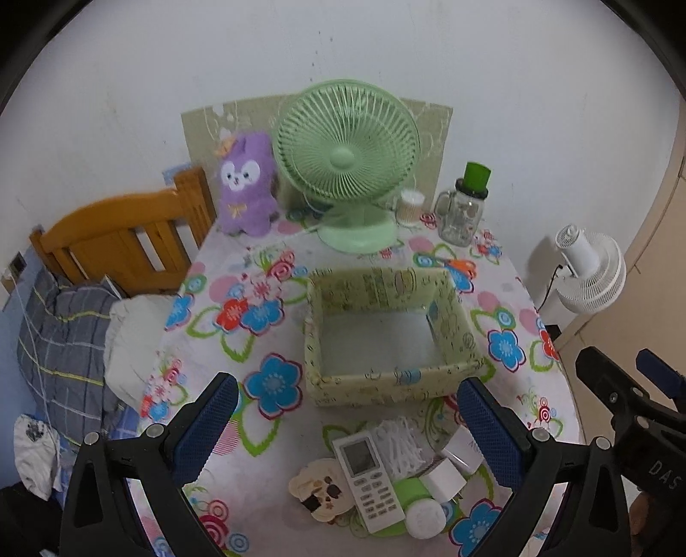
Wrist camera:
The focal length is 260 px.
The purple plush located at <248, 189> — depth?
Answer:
47.0cm
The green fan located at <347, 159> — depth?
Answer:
32.4cm
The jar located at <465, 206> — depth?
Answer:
47.3cm
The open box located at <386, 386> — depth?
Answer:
25.6cm
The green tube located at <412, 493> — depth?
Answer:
24.4cm
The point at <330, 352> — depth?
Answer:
36.3cm
